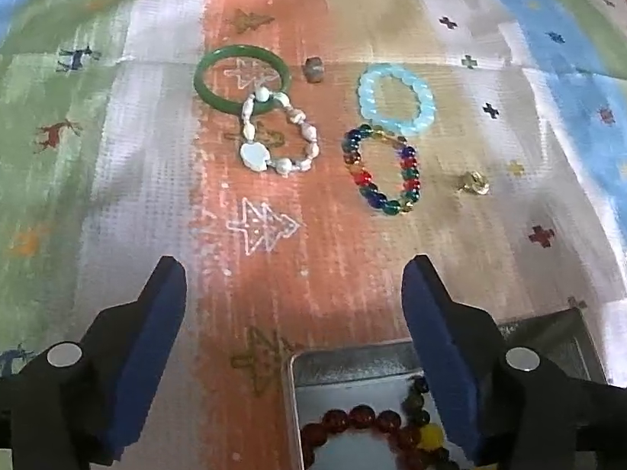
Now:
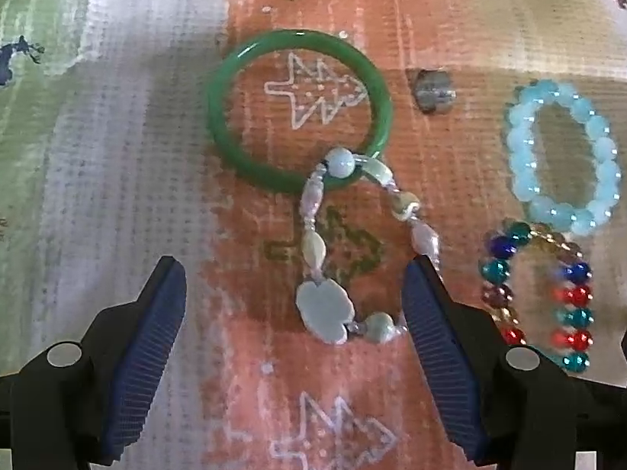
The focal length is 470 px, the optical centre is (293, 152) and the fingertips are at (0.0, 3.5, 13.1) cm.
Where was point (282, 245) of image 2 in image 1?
[233, 134]
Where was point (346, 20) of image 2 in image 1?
[269, 42]
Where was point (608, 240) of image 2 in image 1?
[430, 142]
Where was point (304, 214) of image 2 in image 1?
[244, 117]
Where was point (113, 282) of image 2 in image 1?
[143, 152]
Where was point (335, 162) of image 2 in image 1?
[259, 93]
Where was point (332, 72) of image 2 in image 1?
[260, 66]
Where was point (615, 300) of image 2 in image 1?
[439, 171]
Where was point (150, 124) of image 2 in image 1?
[164, 87]
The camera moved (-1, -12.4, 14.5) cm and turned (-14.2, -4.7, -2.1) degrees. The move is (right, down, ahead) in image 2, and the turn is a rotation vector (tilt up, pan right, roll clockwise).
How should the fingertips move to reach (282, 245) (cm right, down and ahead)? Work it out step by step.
Same point in image 1: (233, 134)
Lens distortion: small
Corrected for the turn = (233, 134) rotated by (14.2, 4.7, 2.1) degrees = (273, 13)
Parallax in y = 13 − 245 = -232 px
Pixels from centre = 13 − 152 = -139 px
Depth = (focal length × move down − pixels from centre × move ahead) / parallax = (470 × (-12.4) − (-139) × 14.5) / (-232) = (-5828 − (-2015.5)) / (-232) = -3812.5 / (-232) = 16.4 cm
Right of the camera = (x − centre x) × depth / focal length = (282 − 293) × 16.4 / 470 = -0.4 cm
Down from the camera = (y − centre y) × depth / focal length = (245 − 152) × 16.4 / 470 = 3.2 cm
Offset = (right, down, depth) − fingertips = (-0.4, 3.2, 16.4) − (0.0, 3.5, 13.1) = (-0.4, -0.3, 3.3) cm
Would the fingertips close on that exact spot? no
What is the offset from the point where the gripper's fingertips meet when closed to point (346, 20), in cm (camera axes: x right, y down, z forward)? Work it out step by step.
Same point in image 1: (269, 42)
Lens distortion: small
Corrected for the turn = (269, 42) rotated by (14.2, 4.7, 2.1) degrees = (314, -91)
Parallax in y = -91 − 20 = -111 px
Pixels from centre = -91 − 152 = -243 px
Depth = (focal length × move down − pixels from centre × move ahead) / parallax = (470 × (-12.4) − (-243) × 14.5) / (-111) = (-5828 − (-3523.5)) / (-111) = -2304.5 / (-111) = 20.8 cm
Right of the camera ≈ 2.4 cm
Down from the camera ≈ -6.0 cm
Offset = (right, down, depth) − fingertips = (2.4, -6.0, 20.8) − (0.0, 3.5, 13.1) = (2.4, -9.5, 7.7) cm
Would the fingertips close on that exact spot? no
